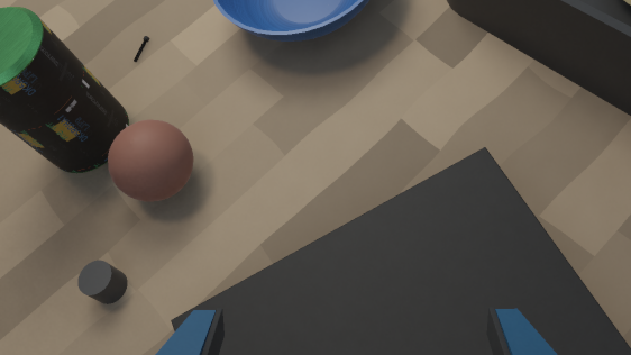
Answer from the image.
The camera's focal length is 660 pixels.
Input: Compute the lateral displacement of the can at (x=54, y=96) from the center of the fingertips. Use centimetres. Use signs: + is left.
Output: 19.5
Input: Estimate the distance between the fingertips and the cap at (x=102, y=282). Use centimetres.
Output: 32.5
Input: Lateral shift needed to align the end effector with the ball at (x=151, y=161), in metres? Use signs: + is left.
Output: 0.133
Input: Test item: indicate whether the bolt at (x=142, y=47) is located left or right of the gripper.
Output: left
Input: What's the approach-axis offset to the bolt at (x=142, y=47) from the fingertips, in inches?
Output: 16.1
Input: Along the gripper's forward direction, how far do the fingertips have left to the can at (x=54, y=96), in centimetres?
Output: 28.3
